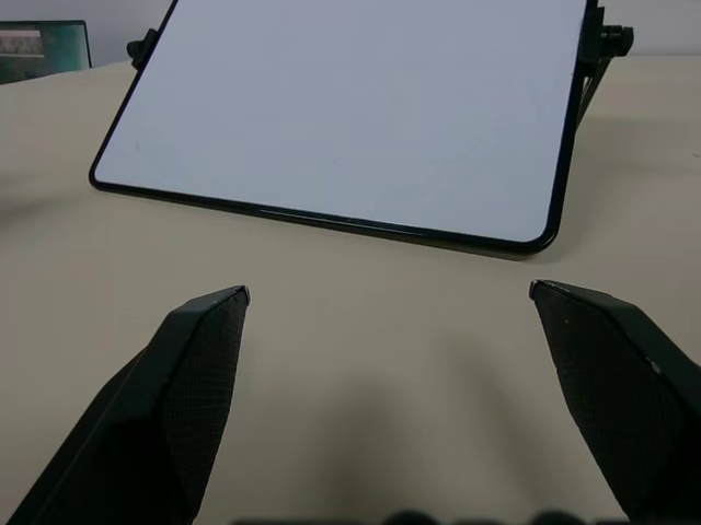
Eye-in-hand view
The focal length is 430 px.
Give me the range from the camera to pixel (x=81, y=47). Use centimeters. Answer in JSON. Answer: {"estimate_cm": 90.7}
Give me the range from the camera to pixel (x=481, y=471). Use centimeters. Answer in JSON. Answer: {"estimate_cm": 11.2}
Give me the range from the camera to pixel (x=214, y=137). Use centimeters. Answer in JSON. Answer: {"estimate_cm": 24.3}
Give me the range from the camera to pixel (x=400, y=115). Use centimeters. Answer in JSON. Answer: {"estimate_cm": 21.2}
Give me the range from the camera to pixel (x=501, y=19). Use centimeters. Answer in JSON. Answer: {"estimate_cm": 21.4}
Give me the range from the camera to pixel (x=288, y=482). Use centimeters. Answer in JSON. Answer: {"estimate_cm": 11.1}
